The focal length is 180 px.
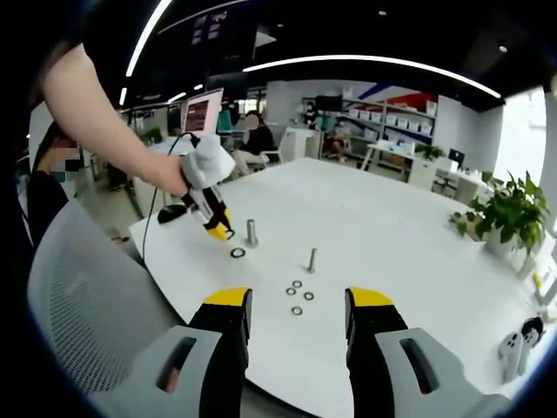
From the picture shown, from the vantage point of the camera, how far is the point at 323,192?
749mm

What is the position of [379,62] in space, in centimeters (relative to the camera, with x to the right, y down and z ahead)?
(252.7, -422.2, 359.1)

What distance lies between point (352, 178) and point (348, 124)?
4.78m

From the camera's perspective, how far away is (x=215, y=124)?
67.2cm

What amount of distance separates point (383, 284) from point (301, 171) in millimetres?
756

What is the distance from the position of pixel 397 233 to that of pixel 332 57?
4232 millimetres

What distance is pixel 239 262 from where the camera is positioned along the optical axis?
0.38 meters

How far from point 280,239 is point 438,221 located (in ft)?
2.11

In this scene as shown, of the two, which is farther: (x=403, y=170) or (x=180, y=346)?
(x=403, y=170)

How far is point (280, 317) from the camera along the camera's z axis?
0.27m

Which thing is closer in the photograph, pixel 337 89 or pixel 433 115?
pixel 433 115

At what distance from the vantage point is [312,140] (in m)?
3.98

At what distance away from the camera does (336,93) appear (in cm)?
473.8

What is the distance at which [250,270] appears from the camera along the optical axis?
357 millimetres

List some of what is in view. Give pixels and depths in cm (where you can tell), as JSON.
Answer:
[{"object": "thin stud", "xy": [312, 259], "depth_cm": 34.7}, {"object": "grey mesh chair", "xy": [78, 305]}, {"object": "plant", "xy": [513, 213]}, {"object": "silver washer", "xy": [238, 252], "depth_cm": 40.0}]

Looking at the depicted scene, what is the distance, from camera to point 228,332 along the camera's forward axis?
62 millimetres

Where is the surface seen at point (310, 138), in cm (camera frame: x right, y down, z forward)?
(43.0, -158.5, 397.3)
